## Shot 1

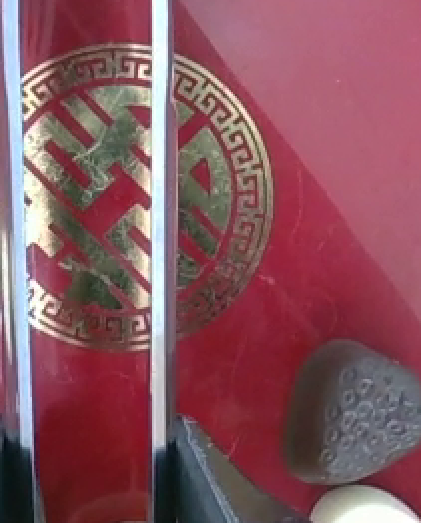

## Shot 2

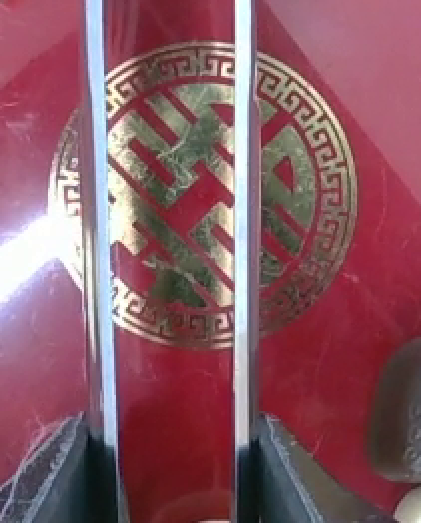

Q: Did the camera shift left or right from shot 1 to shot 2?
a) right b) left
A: b)
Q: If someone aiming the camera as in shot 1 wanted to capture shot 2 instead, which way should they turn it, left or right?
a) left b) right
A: a)
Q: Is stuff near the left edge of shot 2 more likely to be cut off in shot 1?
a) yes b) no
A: a)
